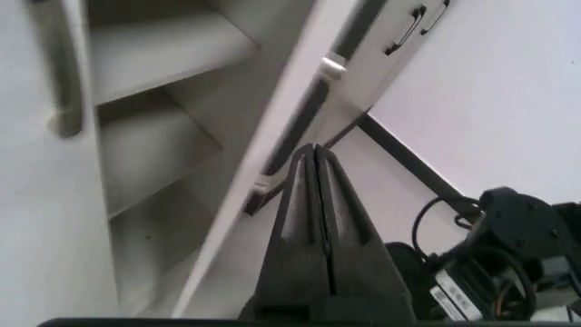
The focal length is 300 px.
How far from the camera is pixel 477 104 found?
33.78 inches

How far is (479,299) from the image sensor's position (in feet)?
0.68

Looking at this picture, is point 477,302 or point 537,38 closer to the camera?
point 477,302

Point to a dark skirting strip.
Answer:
(409, 163)

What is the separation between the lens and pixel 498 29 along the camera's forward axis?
0.74m

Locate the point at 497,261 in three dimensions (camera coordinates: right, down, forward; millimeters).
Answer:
(140, 62, 195)

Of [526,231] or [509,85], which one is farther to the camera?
[509,85]

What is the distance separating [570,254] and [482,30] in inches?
31.02

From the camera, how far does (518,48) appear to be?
744mm

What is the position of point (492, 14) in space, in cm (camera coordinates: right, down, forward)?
(51.5, -38.8, 73.2)

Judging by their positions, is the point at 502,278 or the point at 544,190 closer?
the point at 502,278

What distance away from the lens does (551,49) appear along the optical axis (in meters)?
0.73

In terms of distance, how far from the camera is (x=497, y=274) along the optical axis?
19.9cm

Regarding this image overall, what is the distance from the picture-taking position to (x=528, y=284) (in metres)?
0.18

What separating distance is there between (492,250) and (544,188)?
3.066 ft

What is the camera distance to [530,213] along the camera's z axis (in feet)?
0.65

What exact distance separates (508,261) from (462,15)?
80.1cm

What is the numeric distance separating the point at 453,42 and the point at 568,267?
0.80 m
